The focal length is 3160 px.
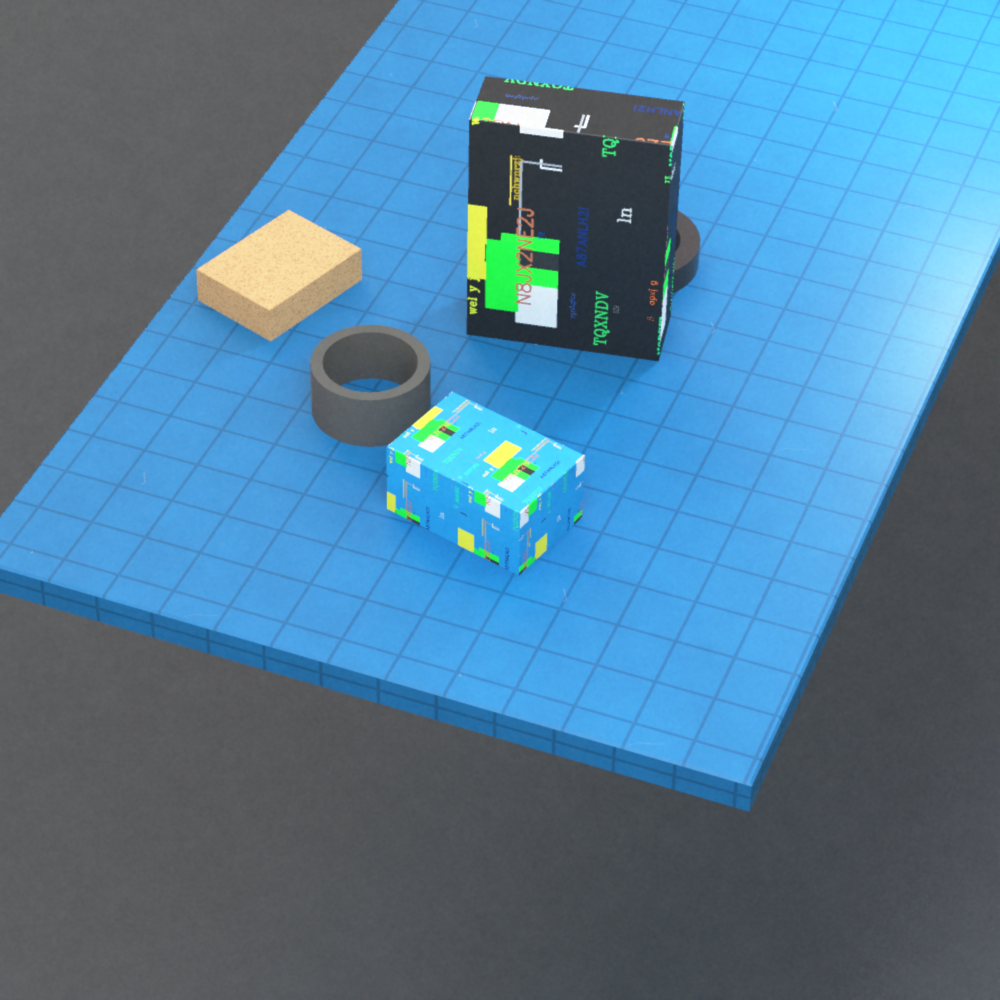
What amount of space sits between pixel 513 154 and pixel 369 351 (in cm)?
20.2

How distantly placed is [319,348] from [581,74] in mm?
519

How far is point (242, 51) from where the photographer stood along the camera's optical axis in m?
4.311

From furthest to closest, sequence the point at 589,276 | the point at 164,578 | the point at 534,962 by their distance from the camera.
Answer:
the point at 534,962
the point at 589,276
the point at 164,578

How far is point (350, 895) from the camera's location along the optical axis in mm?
3173

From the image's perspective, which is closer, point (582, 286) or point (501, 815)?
point (582, 286)

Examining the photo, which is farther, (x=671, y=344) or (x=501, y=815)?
(x=501, y=815)

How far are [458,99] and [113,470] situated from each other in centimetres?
58.4

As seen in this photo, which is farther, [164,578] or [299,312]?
[299,312]

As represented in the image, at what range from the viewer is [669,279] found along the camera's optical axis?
8.473 feet

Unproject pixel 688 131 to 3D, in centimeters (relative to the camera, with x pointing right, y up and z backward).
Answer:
(16.9, 33.1, -284.3)

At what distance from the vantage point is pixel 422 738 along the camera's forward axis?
10.956ft

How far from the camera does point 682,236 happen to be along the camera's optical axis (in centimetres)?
268.4

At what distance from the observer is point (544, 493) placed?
2375mm

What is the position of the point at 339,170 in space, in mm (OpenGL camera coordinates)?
(-142, 291, -2789)

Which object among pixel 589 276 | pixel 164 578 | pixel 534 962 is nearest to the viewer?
pixel 164 578

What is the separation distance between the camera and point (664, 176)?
247.2cm

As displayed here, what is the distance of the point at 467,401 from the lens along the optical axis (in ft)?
8.042

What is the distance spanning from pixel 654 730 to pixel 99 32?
231.3 cm

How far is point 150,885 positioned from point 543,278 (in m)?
0.923

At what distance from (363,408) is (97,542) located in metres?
0.235

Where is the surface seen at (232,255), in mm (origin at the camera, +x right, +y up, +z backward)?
(-223, 204, -2638)

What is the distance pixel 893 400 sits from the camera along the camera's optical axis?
8.406ft
